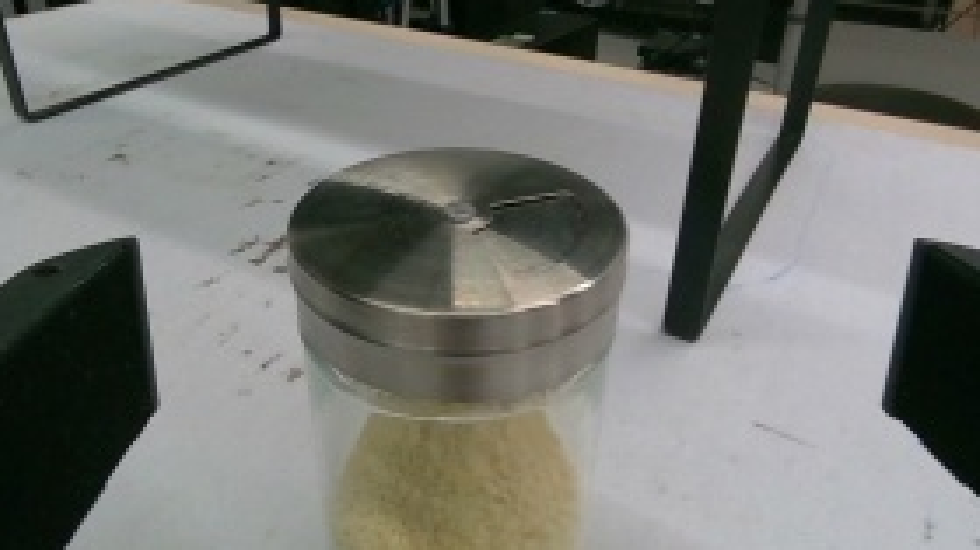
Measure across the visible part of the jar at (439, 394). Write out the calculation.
Actual span ≈ 4.3 cm
Edges: (313, 394), (600, 394)
Span in the image = 600 - 313 = 287 px
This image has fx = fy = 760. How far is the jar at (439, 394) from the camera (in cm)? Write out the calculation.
Depth = focal length · actual span / span in the image = 760 · 4.3 / 287 = 11.4 cm
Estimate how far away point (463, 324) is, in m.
0.093
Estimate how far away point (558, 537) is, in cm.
12.6
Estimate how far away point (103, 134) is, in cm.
39.6
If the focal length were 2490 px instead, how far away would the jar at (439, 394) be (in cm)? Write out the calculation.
Depth = focal length · actual span / span in the image = 2490 · 4.3 / 287 = 37.3 cm
